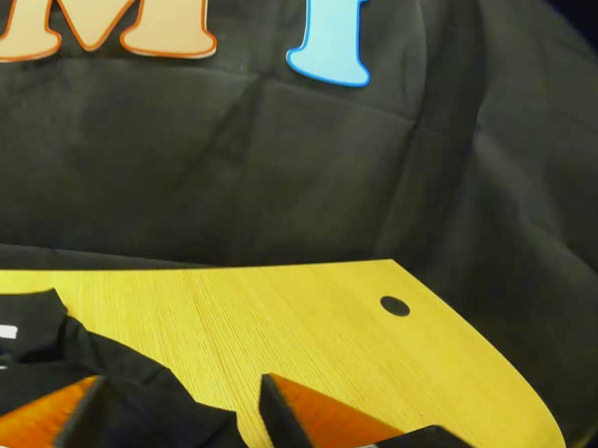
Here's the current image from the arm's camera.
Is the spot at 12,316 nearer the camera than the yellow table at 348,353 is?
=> yes
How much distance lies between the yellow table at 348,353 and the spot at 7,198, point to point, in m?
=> About 0.557 meters, straight-line.
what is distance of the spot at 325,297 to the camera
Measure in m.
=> Maybe 0.446 meters.
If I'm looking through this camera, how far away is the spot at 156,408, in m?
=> 0.186 meters.
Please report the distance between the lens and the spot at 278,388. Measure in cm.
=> 12.6 centimeters.
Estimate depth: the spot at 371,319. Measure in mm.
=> I'd say 433 millimeters.
